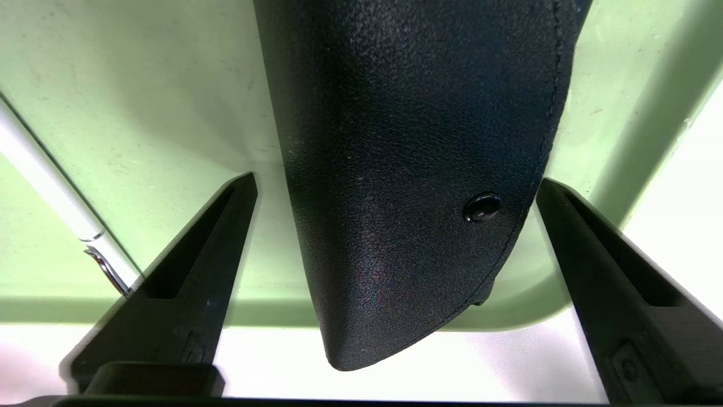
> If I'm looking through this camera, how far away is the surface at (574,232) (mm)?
Approximately 94 mm.
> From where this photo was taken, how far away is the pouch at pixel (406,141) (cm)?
Its depth is about 7.1 cm.
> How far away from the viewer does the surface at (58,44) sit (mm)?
Looks like 101 mm.
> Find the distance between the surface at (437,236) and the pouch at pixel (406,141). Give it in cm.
Looks like 3.1 cm.
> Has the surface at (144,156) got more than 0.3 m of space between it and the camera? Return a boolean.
false
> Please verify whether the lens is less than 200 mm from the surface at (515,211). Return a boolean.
true
